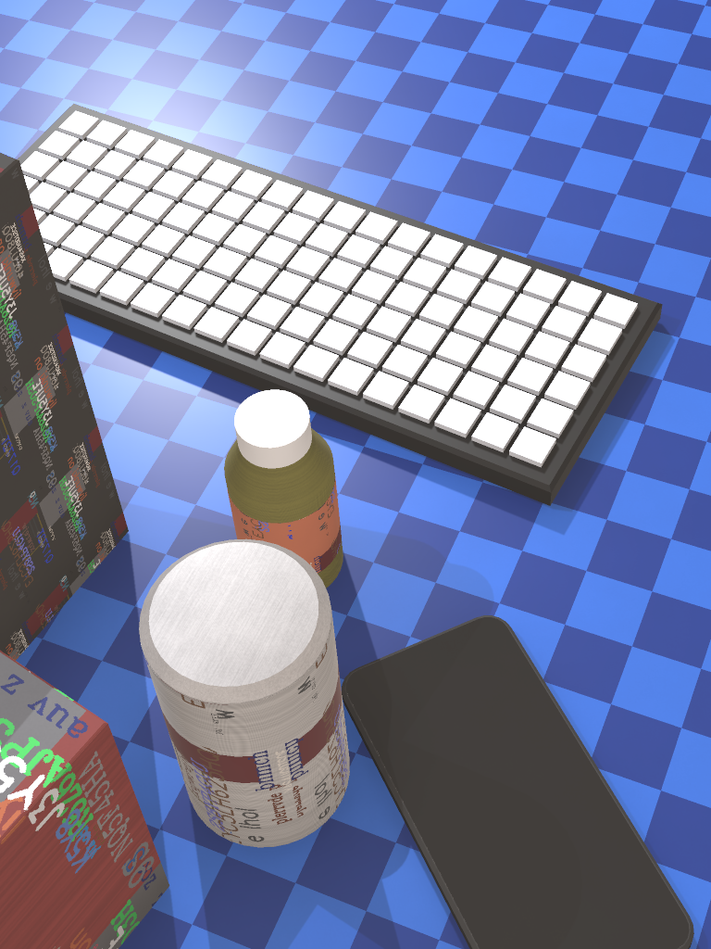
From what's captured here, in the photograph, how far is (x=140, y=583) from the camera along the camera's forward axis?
0.666m

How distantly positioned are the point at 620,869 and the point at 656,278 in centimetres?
32.3

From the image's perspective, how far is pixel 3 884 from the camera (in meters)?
0.465

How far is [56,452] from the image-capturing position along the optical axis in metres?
0.605

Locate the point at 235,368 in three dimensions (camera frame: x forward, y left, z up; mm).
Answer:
(726, 58, 51)

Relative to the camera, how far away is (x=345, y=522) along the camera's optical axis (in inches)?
26.80

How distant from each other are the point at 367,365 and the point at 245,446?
0.145 m

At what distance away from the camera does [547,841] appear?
573 mm

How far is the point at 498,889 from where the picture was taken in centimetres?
56.3

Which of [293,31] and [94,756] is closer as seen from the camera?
[94,756]

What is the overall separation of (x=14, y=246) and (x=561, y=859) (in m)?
0.303

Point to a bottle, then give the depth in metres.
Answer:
[284,481], 0.598 metres

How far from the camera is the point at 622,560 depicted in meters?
0.660

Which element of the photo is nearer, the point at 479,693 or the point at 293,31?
the point at 479,693

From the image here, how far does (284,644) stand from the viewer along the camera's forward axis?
0.500 metres

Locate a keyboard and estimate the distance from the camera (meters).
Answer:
[333, 300], 0.743 meters

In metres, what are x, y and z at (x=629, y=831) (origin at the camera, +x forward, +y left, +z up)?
(0.574, -0.105, -0.137)

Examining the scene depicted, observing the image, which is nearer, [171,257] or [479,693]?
[479,693]

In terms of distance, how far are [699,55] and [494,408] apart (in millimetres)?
309
